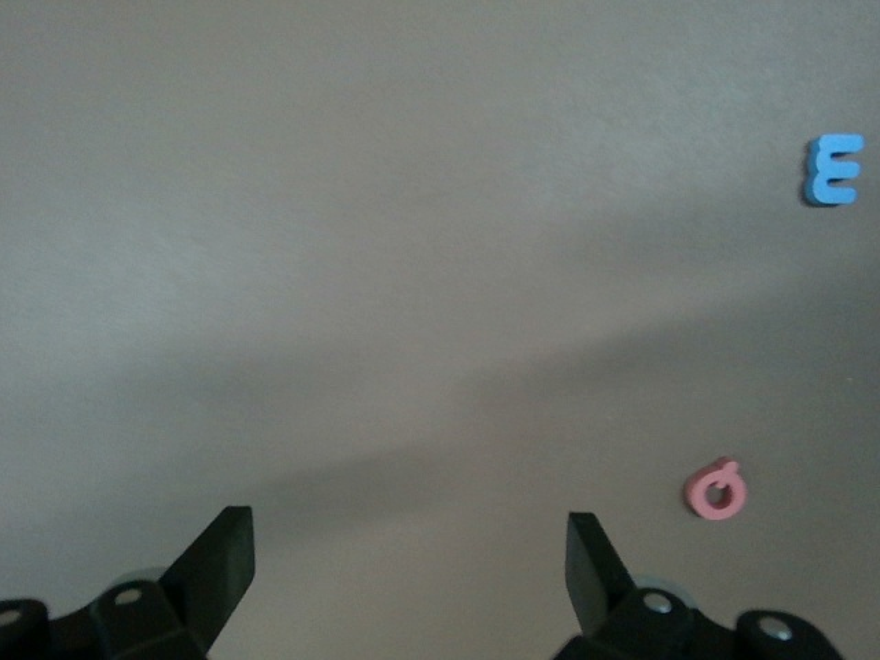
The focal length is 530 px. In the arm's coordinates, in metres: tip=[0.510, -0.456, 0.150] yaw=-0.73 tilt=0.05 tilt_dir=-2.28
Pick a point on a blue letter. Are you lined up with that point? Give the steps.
Blue letter: pixel (827, 171)
Where the gripper would land: (427, 403)
Gap right in the picture ~ 0.225 m
Gap up in the picture ~ 0.131 m
Picture right, in the arm's axes = (cos(yaw), sin(yaw)) = (cos(-0.73), sin(-0.73)) = (0.745, -0.667)
Picture up, in the arm's axes = (-sin(yaw), cos(yaw)) = (0.667, 0.745)
Move = gap right * picture right + gap up * picture up = 0.225 * (0.745, -0.667) + 0.131 * (0.667, 0.745) = (0.255, -0.052) m
Target = tip + move = (0.510, -0.456) + (0.255, -0.052) = (0.765, -0.508) m
Distance to move = sqrt(0.255**2 + (-0.052)**2) = 0.260 m
Lined up (within 0.02 m)? 0.260 >= 0.02, so no
